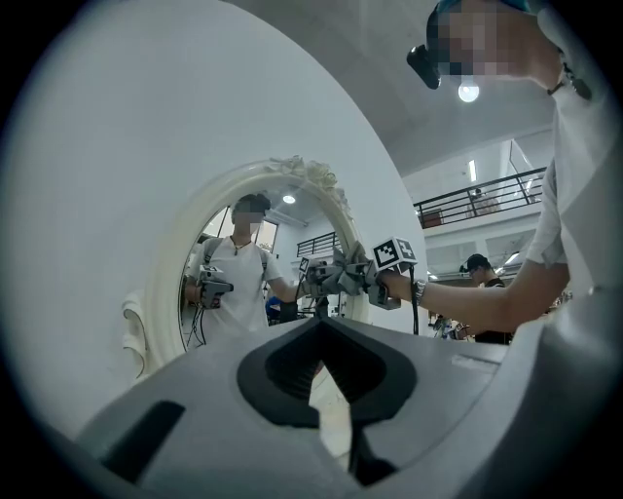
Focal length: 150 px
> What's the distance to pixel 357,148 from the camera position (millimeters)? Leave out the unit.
679
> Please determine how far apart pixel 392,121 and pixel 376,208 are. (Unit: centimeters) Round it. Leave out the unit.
432
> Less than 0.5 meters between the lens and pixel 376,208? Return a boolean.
False
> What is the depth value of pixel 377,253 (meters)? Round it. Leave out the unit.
0.33
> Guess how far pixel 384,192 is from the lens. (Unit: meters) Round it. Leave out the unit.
0.80
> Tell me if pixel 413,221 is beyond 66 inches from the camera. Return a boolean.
False
